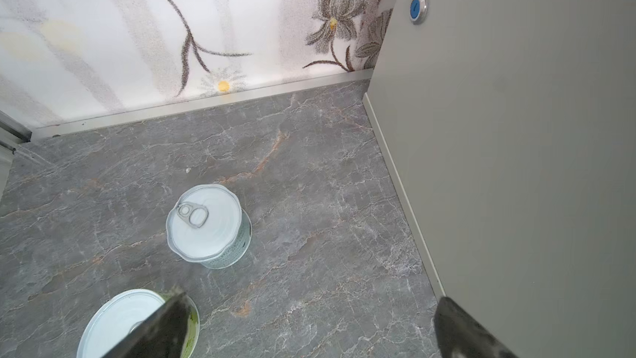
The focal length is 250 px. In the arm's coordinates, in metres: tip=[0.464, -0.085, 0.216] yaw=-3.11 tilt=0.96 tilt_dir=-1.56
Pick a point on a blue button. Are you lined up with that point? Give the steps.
Blue button: at (414, 2)
Going straight down, the gripper lands at: (300, 307)
Gap right in the picture ≈ 0.102 m
Gap up in the picture ≈ 0.235 m
Picture right, in the arm's axes = (cos(yaw), sin(yaw)) = (cos(-3.11), sin(-3.11)) = (-1.000, -0.032)
Picture up, in the arm's axes = (-sin(yaw), cos(yaw)) = (0.032, -1.000)
Move = gap right × picture right + gap up × picture up = 0.102 × (-1.000, -0.032) + 0.235 × (0.032, -1.000) = (-0.094, -0.238) m
Target = tip + move = (0.464, -0.085) + (-0.094, -0.238) = (0.370, -0.323) m
Length of the move = √((-0.094)² + (-0.238)²) = 0.256 m
Lined up (within 0.02 m)? 0.256 ≥ 0.02, so no
